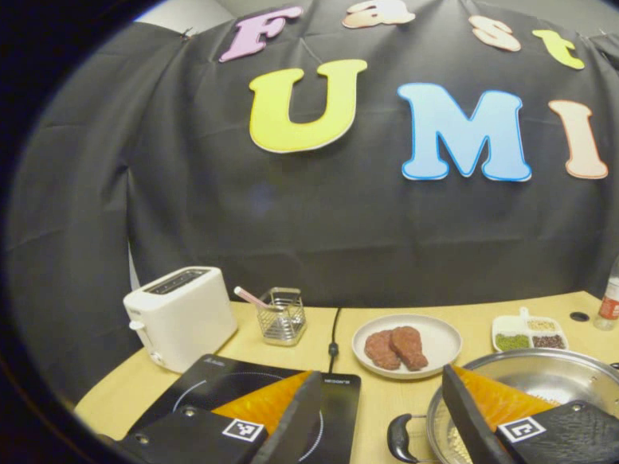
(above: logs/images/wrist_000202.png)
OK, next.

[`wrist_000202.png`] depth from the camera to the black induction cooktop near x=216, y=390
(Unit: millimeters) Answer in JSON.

{"estimate_mm": 304}

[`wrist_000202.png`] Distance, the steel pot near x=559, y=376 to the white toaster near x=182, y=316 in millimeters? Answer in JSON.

{"estimate_mm": 654}

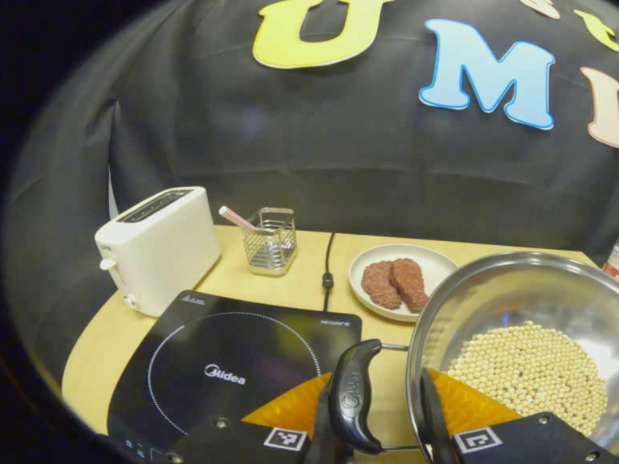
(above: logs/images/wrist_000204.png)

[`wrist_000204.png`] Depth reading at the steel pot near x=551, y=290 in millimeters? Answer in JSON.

{"estimate_mm": 168}

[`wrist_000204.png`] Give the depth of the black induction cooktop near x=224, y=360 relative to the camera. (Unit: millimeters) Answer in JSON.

{"estimate_mm": 254}

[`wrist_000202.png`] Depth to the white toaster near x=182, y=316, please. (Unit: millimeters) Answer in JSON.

{"estimate_mm": 421}

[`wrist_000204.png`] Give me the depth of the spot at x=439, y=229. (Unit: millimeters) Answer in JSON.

{"estimate_mm": 626}

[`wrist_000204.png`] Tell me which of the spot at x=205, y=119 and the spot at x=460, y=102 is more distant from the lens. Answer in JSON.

{"estimate": "spot at x=205, y=119"}

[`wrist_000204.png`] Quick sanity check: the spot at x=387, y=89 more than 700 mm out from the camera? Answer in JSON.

{"estimate": false}

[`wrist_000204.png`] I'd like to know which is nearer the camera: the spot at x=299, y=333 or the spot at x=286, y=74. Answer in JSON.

{"estimate": "spot at x=299, y=333"}

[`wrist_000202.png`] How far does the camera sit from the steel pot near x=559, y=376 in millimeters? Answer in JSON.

{"estimate_mm": 171}

